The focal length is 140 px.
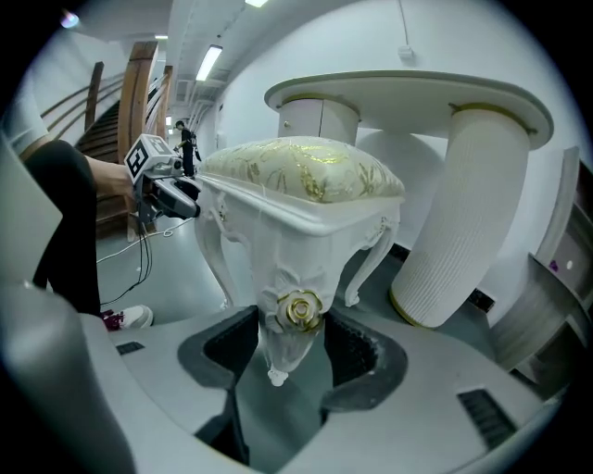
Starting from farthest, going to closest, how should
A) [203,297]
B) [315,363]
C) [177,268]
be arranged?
[177,268], [203,297], [315,363]

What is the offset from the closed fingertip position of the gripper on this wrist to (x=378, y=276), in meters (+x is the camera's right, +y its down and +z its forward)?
(0.409, 0.138, 0.508)

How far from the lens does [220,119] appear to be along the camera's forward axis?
2.181 m

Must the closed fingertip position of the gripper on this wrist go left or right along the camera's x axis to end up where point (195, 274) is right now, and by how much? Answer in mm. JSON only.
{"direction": "left", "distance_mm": 403}

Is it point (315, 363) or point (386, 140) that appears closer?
point (315, 363)

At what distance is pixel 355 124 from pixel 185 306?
0.999m

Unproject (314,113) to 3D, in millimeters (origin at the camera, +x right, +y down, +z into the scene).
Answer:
(70, -477, 431)

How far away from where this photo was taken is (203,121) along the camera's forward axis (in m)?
3.112

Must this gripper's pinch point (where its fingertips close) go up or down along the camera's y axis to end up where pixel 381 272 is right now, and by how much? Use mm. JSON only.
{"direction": "down", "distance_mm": 127}

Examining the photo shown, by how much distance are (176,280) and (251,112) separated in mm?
2043

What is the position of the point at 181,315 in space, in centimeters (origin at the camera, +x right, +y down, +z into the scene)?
(-37.0, 25.1, 33.9)

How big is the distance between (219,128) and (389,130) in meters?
3.241

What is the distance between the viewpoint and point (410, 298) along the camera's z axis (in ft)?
1.317

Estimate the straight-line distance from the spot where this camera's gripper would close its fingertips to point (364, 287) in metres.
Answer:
0.570

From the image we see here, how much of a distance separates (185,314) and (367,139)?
1.228m

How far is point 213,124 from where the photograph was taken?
2497 millimetres

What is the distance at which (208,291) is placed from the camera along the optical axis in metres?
0.437

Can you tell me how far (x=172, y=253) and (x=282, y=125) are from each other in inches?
31.43

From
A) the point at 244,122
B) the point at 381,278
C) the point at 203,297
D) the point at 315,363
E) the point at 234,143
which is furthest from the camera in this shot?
the point at 234,143

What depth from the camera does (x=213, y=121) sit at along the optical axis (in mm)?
2494

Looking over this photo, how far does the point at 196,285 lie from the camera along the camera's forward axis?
44.8 centimetres

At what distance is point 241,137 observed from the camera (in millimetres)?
1712

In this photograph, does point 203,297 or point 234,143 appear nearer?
point 203,297

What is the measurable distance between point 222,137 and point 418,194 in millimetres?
3169

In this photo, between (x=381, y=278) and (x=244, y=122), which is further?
(x=244, y=122)

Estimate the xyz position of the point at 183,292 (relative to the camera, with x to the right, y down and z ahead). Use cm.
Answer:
(-41.2, 20.1, 41.2)

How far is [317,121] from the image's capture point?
44.4 centimetres
